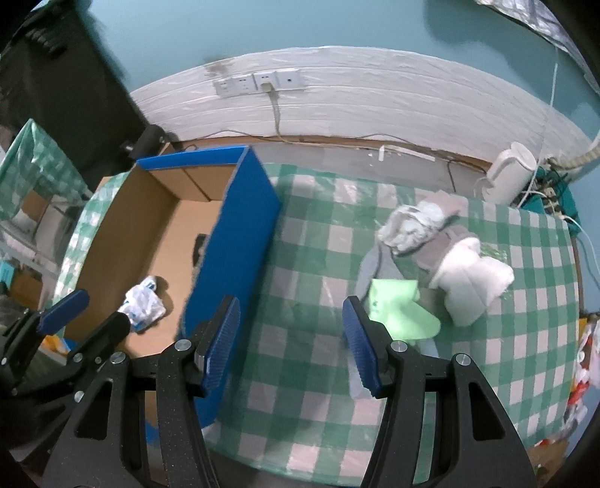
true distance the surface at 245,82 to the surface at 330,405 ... 36.5 inches.
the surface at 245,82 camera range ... 27.1 inches.
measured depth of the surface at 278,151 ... 35.9 inches.
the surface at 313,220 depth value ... 12.1 inches.
